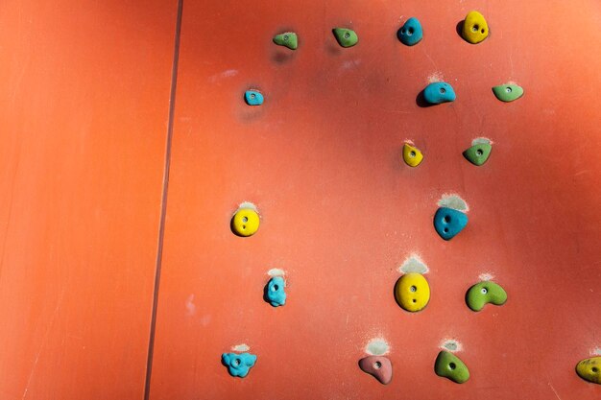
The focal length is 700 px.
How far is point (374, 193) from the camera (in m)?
2.375
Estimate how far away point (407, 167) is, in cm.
238.0
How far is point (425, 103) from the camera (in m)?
2.394
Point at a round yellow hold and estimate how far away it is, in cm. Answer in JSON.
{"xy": [412, 292], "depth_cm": 230.1}
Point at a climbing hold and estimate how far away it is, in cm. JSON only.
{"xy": [485, 295], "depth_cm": 229.2}
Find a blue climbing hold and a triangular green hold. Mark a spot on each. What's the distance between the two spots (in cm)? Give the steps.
Blue climbing hold: pixel (449, 223), depth: about 231.0 cm
Triangular green hold: pixel (451, 367), depth: about 227.5 cm
Difference across the image: about 46.8 cm
Depth difference = 231.0 - 227.5 = 3.5 cm
Straight-line distance = sqrt(difference across the image^2 + depth difference^2) = sqrt(46.8^2 + 3.5^2) = 46.9 cm
